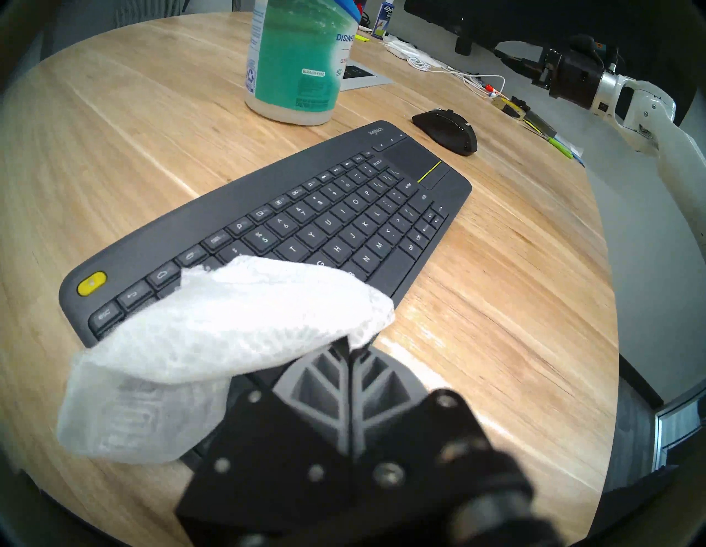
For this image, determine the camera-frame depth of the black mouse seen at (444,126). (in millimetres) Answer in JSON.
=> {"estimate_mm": 365}
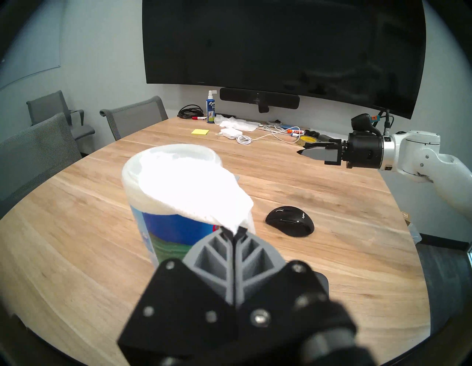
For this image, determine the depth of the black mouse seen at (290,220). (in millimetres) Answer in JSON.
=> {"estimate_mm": 374}
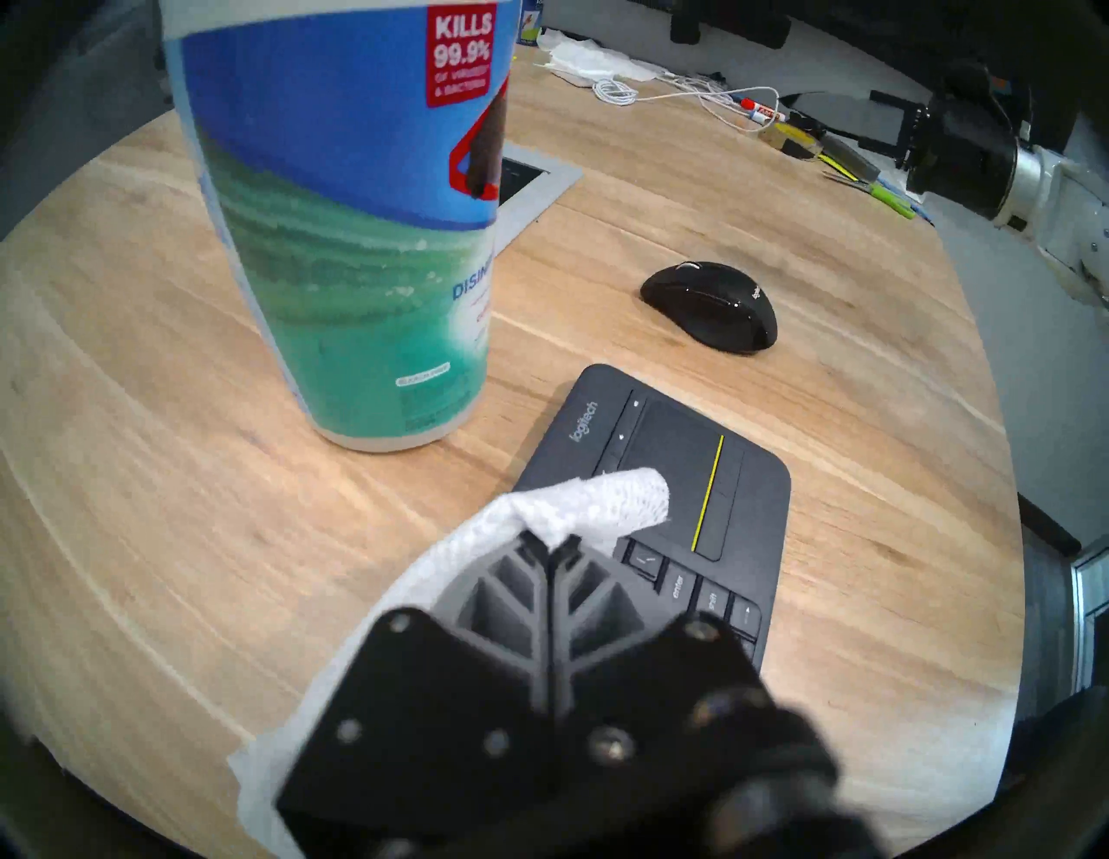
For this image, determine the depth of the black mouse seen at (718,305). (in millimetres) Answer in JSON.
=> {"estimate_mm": 286}
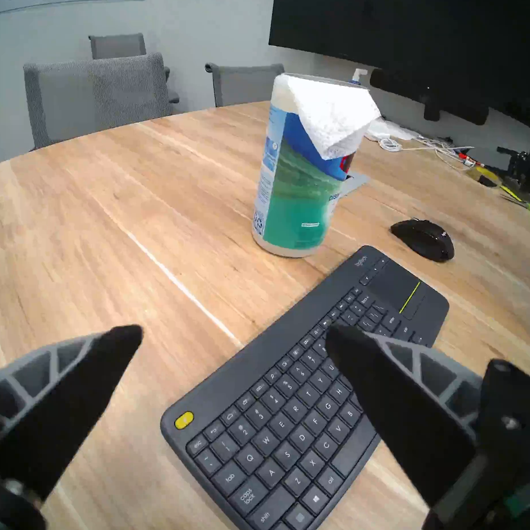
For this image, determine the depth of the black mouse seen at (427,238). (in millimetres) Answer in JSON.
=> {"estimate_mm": 409}
